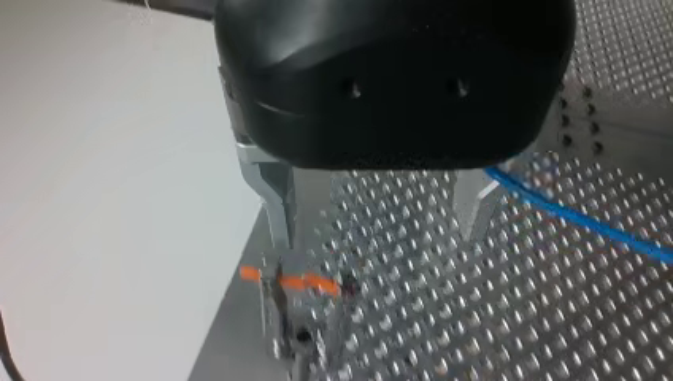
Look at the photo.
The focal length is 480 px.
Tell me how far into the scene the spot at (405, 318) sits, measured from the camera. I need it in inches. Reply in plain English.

It's about 13.2 inches away.

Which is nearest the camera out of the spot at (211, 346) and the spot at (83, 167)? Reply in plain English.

That's the spot at (211, 346).

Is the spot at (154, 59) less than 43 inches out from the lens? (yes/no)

Yes.

